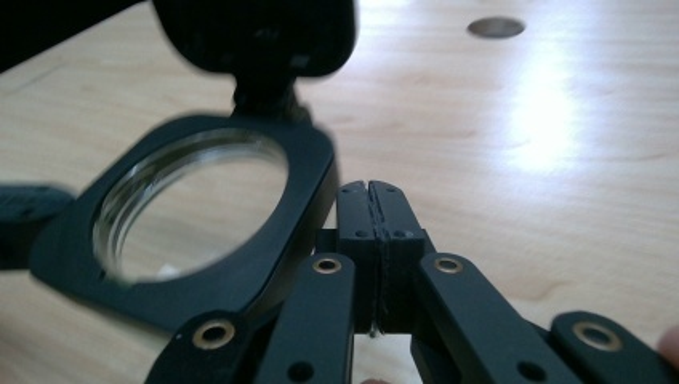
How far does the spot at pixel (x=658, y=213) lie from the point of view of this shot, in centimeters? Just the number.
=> 16.3
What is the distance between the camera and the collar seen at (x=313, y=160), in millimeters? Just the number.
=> 110
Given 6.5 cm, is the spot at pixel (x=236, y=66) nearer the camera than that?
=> no
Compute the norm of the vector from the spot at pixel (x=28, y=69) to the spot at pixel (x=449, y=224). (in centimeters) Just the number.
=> 51.9
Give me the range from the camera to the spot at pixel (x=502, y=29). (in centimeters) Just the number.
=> 31.1
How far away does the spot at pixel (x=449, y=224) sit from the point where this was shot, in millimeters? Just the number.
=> 176
